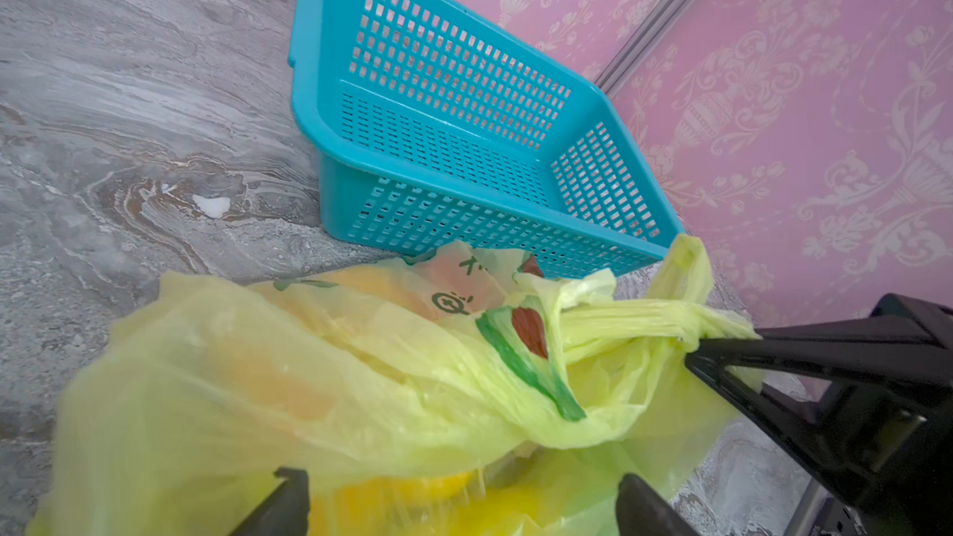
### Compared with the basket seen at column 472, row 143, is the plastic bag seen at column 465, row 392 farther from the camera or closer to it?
closer

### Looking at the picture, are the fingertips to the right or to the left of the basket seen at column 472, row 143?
left

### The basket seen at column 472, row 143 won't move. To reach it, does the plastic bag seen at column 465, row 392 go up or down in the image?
up

